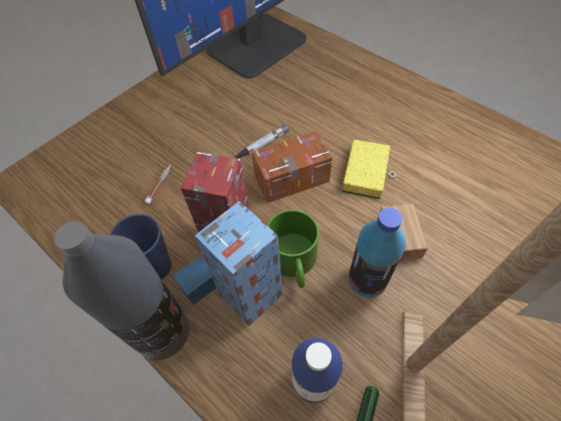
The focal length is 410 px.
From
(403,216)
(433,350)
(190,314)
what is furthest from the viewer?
(403,216)

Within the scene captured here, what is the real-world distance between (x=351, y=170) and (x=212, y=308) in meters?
0.356

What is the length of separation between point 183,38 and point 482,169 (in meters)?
0.666

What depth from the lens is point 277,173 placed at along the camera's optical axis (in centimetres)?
71.9

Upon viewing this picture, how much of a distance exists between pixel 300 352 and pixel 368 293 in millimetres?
187

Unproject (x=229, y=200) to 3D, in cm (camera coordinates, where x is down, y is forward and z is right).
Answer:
(-1.3, 56.1, -7.1)

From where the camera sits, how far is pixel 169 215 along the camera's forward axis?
767 mm

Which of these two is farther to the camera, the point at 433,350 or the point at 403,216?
the point at 403,216

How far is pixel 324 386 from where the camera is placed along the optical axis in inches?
19.66

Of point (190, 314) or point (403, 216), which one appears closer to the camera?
point (190, 314)

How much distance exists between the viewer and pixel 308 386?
501mm

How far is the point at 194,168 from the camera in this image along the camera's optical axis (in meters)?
0.571

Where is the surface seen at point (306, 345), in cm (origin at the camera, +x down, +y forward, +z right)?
(17.2, 51.9, 3.4)

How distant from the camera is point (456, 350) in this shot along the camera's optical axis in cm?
61.7

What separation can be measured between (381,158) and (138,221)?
459 millimetres

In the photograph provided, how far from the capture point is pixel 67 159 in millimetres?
851

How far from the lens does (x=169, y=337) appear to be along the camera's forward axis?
22.61 inches

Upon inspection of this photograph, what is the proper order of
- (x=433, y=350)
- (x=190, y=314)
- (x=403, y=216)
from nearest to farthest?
(x=433, y=350) → (x=190, y=314) → (x=403, y=216)

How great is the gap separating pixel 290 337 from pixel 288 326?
0.058 ft

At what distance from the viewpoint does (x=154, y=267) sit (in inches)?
25.53

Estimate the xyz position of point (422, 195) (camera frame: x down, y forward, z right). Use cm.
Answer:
(-2.8, 77.3, 27.2)

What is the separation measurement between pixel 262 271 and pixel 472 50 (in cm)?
216.9
